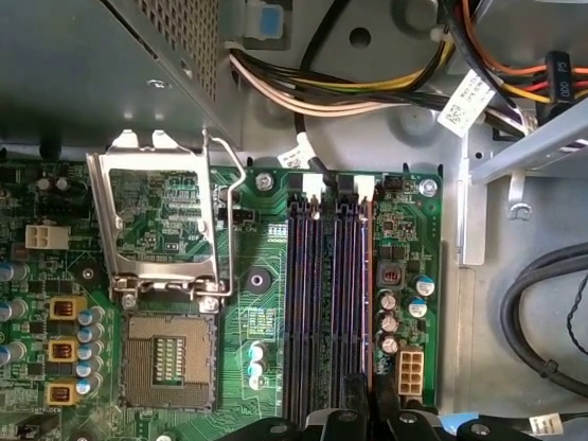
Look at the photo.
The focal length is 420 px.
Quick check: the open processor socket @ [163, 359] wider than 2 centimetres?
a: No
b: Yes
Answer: b
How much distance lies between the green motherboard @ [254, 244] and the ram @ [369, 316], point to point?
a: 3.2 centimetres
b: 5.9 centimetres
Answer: b
